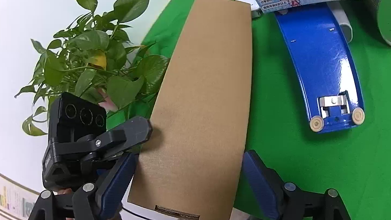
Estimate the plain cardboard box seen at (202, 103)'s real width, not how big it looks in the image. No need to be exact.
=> 8 cm
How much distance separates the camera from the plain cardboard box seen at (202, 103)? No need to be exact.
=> 13 cm
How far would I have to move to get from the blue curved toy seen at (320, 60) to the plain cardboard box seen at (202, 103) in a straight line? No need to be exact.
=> 11 cm
